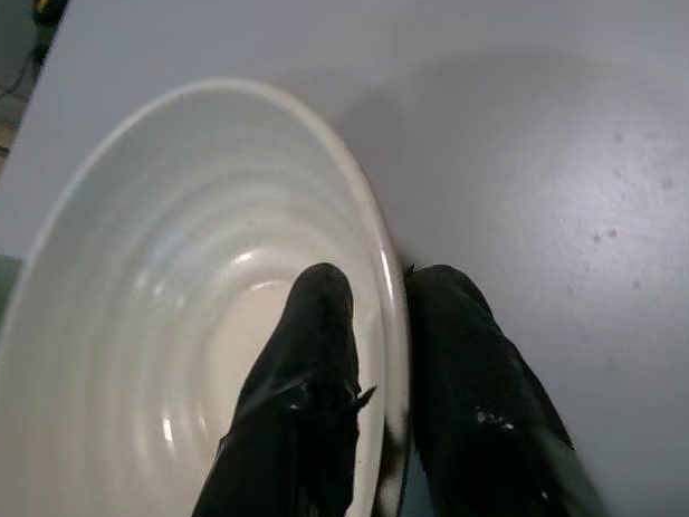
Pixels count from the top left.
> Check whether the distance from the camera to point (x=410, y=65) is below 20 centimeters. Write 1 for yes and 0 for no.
1
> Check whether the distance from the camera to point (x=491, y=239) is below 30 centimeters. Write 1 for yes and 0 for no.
1
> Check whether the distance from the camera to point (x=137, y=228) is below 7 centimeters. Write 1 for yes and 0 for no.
0
